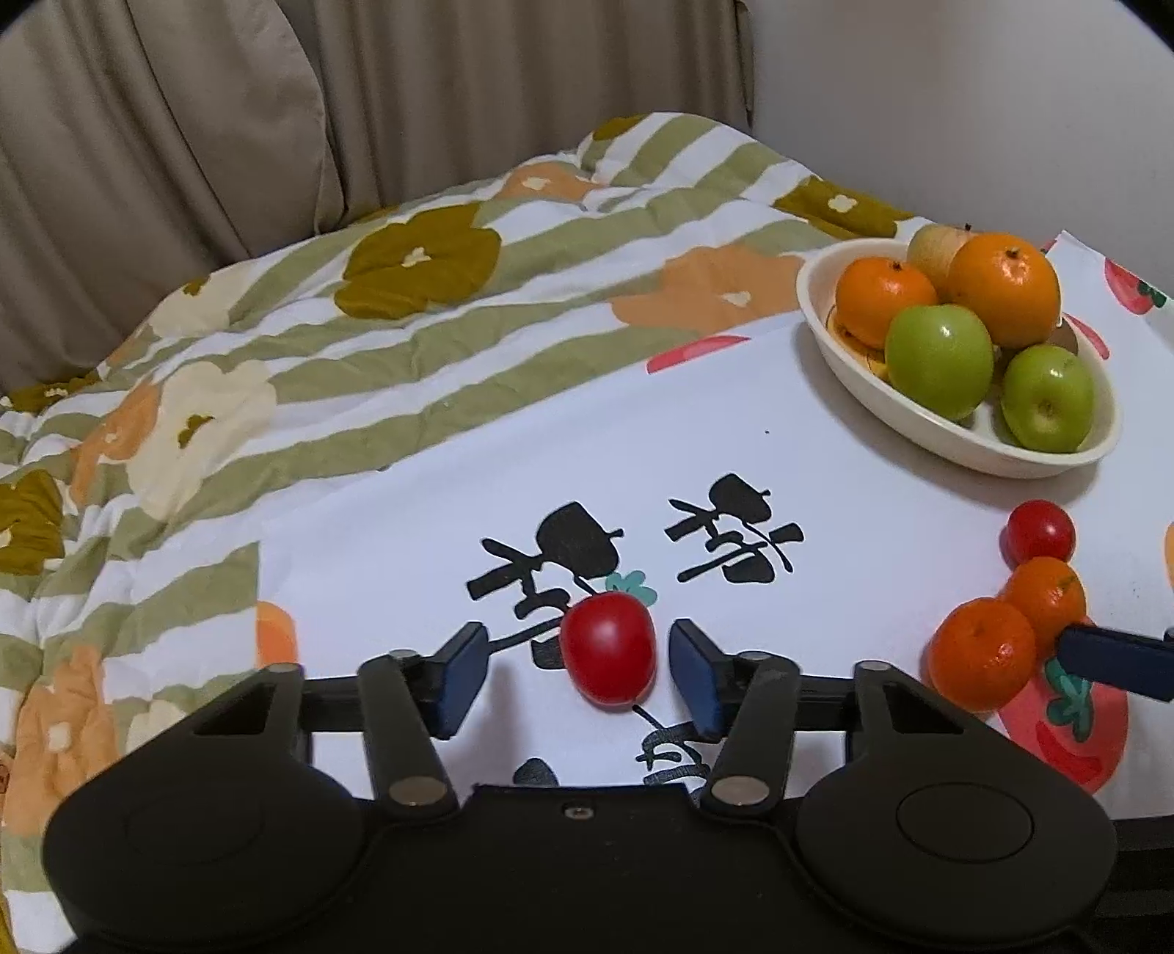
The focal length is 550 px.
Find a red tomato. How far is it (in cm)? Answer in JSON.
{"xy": [607, 648], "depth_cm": 15.9}
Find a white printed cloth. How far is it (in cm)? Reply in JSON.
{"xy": [734, 456], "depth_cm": 22.9}
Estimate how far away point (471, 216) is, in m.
0.734
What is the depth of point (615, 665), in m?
0.157
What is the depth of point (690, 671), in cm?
12.6
